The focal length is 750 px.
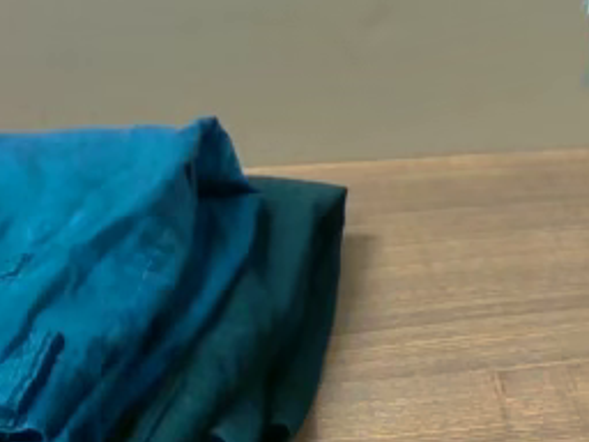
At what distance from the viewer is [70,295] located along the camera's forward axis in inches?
11.56

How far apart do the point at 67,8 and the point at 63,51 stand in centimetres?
3.3

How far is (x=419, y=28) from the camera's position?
566 millimetres

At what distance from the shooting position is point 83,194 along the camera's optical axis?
0.349 metres

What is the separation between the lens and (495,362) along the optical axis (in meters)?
0.375

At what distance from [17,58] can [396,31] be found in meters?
0.286

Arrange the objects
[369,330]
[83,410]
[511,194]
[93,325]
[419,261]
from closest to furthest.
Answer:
[83,410]
[93,325]
[369,330]
[419,261]
[511,194]

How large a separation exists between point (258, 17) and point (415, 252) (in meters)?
0.219

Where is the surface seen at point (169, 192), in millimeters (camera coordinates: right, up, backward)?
(-54, 12, -341)

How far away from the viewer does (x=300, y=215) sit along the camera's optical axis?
418mm

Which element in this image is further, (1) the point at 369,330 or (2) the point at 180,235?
(1) the point at 369,330

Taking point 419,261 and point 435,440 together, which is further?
point 419,261

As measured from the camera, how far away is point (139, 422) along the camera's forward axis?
0.277 meters

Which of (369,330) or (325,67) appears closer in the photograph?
(369,330)

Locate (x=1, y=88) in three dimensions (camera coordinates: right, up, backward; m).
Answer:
(-0.221, 0.100, -0.611)

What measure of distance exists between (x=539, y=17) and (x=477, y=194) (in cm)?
14.5

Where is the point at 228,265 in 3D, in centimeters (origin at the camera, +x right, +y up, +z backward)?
(-2.9, -2.1, -35.4)

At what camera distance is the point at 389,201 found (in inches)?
21.54

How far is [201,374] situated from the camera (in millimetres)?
301

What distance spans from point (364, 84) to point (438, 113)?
6.4 centimetres

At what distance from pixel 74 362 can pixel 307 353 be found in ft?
0.461

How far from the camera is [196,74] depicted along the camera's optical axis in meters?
0.596

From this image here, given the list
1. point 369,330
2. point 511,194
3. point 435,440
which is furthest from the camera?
point 511,194
